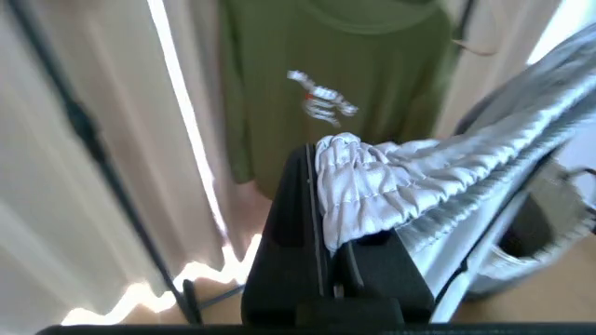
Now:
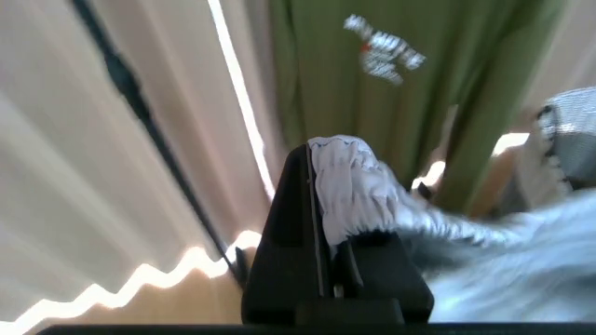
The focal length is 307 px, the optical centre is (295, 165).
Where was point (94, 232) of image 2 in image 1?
[20, 275]
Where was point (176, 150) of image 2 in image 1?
[123, 184]
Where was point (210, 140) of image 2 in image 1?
[160, 174]
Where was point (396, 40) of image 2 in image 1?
[335, 92]
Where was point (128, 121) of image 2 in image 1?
[72, 157]
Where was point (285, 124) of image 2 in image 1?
[234, 157]
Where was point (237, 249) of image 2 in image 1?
[185, 281]
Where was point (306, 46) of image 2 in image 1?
[255, 90]
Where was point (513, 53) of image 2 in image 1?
[420, 111]
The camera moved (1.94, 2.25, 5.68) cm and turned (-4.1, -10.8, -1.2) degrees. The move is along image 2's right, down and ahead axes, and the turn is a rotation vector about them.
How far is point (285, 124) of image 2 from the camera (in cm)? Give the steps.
In image 1: (234, 157)
Lens distortion: small
With the camera's turn undone = (234, 157) rotated by (4.1, 10.8, 1.2) degrees = (293, 135)
Disparity in y = 135 - 124 = 11 px
Pixels from centre = 135 - 165 = -30 px
Depth = (focal length · move down - pixels from centre · move ahead) / disparity = (307 · 2.25 - (-30) · 5.68) / 11 = (690.75 - (-170.4)) / 11 = 861.15 / 11 = 78.3 cm
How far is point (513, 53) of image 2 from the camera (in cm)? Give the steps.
In image 1: (420, 111)
Lens distortion: small
With the camera's turn undone = (420, 111) rotated by (4.1, 10.8, 1.2) degrees = (498, 85)
Disparity in y = 85 - 53 = 32 px
Pixels from centre = 85 - 165 = -80 px
Depth = (focal length · move down - pixels from centre · move ahead) / disparity = (307 · 2.25 - (-80) · 5.68) / 32 = (690.75 - (-454.4)) / 32 = 1145.15 / 32 = 35.8 cm
